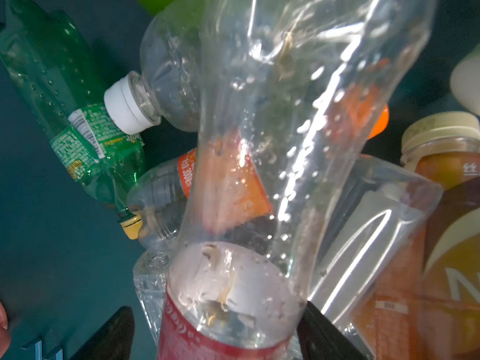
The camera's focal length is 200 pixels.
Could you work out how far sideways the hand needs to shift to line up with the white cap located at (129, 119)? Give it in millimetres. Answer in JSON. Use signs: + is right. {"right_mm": -49}
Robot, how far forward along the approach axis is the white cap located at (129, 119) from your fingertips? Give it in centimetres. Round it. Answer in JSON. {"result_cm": 7}
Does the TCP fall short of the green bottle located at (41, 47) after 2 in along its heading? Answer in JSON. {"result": true}
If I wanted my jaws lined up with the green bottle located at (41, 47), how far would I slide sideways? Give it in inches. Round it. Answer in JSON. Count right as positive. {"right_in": -4}
